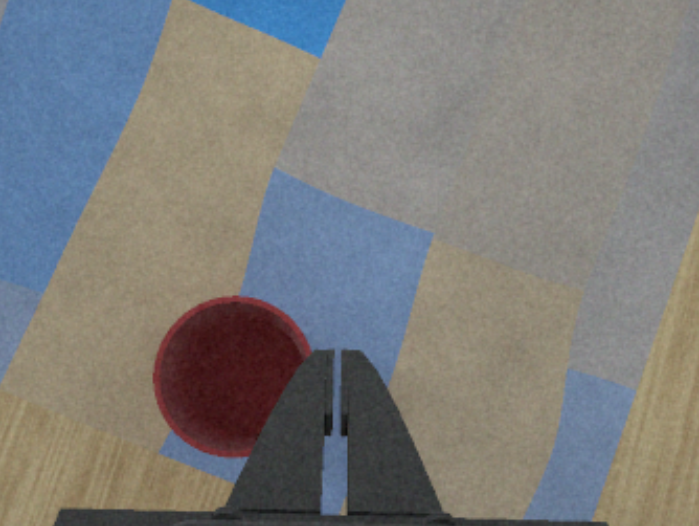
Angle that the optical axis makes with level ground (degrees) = 79
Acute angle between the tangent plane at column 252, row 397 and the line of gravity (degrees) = 90
